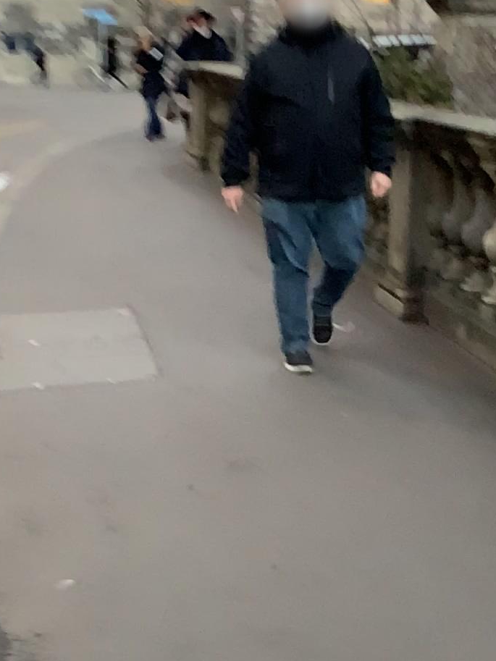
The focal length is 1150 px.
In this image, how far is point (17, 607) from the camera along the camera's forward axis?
9.98 ft

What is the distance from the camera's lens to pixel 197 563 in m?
3.24

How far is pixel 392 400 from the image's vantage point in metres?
4.64

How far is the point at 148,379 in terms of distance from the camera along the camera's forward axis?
4953 mm

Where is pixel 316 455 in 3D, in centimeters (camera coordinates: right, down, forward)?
(24, 43, 402)

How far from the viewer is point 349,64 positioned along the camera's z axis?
485cm

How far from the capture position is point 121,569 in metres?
3.23

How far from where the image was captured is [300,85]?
189 inches

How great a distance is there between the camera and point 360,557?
3.24 meters

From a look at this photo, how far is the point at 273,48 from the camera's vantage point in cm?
483
